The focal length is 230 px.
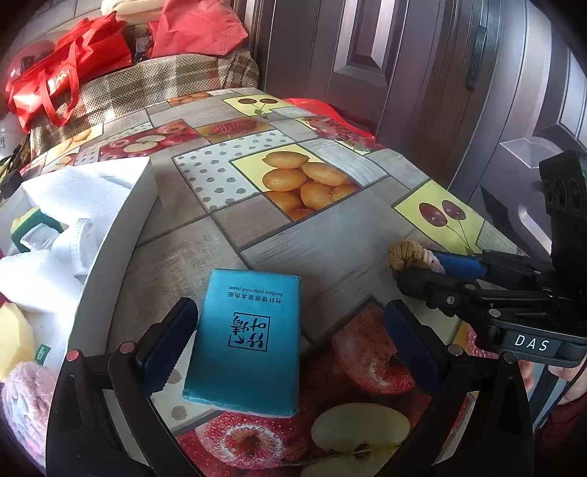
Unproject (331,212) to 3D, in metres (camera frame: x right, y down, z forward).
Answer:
(0.038, -0.026, 0.205)

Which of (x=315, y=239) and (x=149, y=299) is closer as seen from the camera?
(x=149, y=299)

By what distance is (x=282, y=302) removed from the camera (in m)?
0.108

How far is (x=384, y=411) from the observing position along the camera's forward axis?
0.094 metres

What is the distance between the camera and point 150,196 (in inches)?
6.89

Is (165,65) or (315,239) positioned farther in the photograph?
(165,65)

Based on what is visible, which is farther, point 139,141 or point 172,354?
point 139,141

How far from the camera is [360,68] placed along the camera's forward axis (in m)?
0.506

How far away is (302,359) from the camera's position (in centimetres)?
11.5

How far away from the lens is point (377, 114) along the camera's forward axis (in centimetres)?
54.1

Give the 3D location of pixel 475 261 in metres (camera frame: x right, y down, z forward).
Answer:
(0.138, 0.016, 0.127)

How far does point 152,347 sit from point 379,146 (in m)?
0.365

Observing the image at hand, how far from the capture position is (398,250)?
0.141 metres

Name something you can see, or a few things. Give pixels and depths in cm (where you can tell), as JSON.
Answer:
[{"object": "white box", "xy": [121, 228], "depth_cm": 12.3}, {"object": "rope ball", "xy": [407, 255]}, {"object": "door", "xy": [404, 55]}, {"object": "fruit-print tablecloth", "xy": [294, 235], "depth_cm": 18.1}, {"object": "green-yellow sponge", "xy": [26, 224]}, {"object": "blue tissue pack", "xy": [246, 341], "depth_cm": 9.2}]

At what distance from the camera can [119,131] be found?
11.72 inches

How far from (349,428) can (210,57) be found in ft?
2.431

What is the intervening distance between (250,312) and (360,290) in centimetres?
8.4

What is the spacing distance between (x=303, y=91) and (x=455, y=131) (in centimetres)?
58.9
